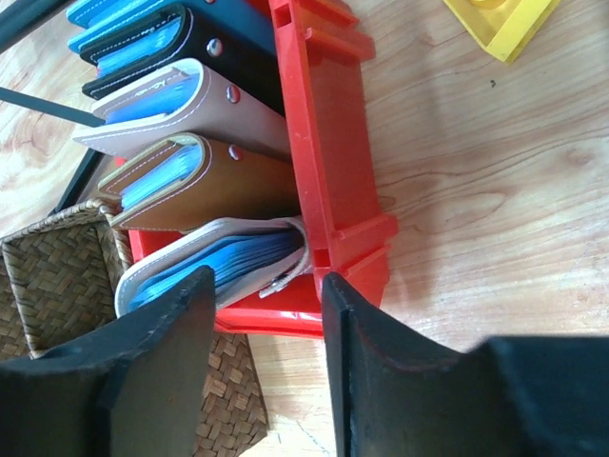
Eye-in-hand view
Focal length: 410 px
[request] Determine the left-right offset of the card holder @ (222, 113) from the fingertips.
[reply] left 1.7 cm
[request] How far ahead along the tool axis is the card holder @ (222, 113) from the TCP?
[reply] 4.5 cm
